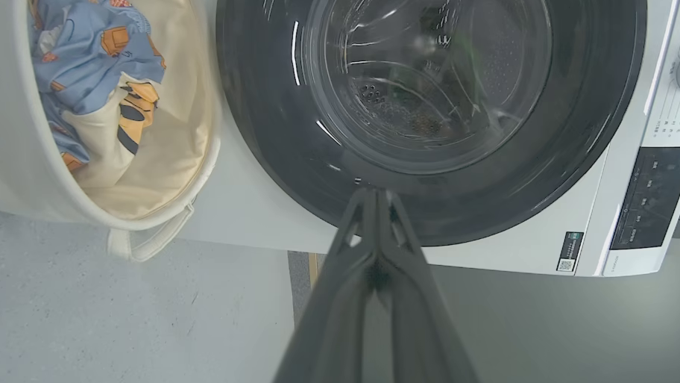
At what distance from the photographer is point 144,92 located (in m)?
0.358

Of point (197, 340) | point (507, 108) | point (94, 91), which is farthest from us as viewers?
point (197, 340)

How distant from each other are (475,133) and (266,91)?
274mm

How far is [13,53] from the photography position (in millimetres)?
255

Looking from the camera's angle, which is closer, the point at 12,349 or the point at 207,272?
the point at 12,349

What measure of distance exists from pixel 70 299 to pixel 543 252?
0.709 meters

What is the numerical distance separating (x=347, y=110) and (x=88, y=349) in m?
0.577

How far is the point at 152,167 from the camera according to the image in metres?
0.457

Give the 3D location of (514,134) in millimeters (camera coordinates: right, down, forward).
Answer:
(219, -71, 435)

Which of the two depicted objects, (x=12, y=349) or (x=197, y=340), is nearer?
(x=12, y=349)

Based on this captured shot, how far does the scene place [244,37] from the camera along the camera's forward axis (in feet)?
1.444

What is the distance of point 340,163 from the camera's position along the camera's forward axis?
500 mm

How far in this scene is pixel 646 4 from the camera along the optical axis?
0.324 metres

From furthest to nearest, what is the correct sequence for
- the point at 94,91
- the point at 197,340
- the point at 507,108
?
the point at 197,340 → the point at 507,108 → the point at 94,91

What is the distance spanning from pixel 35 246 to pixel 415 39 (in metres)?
0.584

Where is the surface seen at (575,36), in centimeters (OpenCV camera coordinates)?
(26.3, -17.3, 36.7)

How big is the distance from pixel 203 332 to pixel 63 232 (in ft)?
1.662

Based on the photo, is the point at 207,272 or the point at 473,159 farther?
the point at 207,272

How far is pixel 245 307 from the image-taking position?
3.950 feet

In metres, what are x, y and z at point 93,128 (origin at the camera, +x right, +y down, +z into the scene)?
(-0.195, -0.050, 0.309)

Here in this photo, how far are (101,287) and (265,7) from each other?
21.17 inches

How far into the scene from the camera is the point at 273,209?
589 mm

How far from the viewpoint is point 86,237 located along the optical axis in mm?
624
